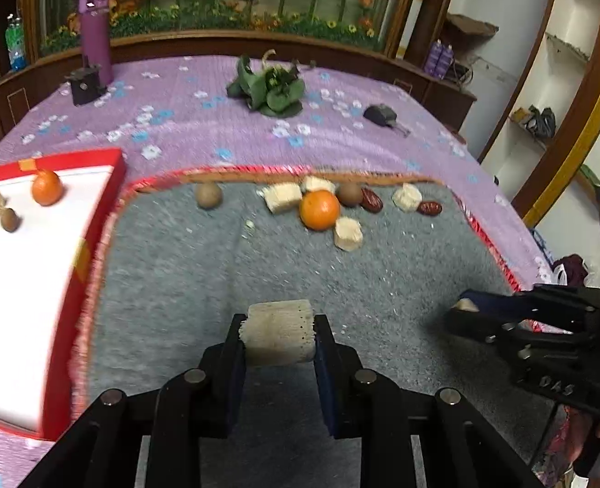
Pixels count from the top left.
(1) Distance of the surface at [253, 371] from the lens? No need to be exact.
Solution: 15 cm
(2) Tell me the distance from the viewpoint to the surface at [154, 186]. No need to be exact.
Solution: 23 cm
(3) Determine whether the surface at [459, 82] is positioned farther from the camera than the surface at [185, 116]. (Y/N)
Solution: Y
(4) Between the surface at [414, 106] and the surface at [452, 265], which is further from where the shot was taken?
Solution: the surface at [414, 106]
